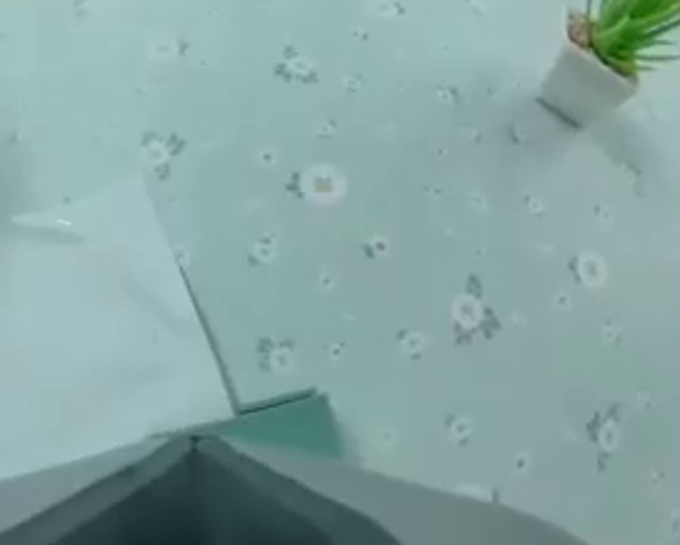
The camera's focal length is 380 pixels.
Between the stapler at x=296, y=423 and the paper at x=28, y=336, how far is it (centimetres)? Leave out the unit. Answer: 11.9
What's the camera-distance offset of the point at x=271, y=41 beyond the paper at x=28, y=336 (centimetres)? Leave out the unit. Answer: 7.7
the depth at the point at x=191, y=406 (centimetres)? Leave out the unit. Answer: 13.3
From the camera, how far is the point at x=16, y=436 (centimetres)? Leave out the unit. Answer: 11.0
Let me know the depth of the stapler at x=296, y=423. Report lengths in centimetres. Leave out the unit. Answer: 11.5
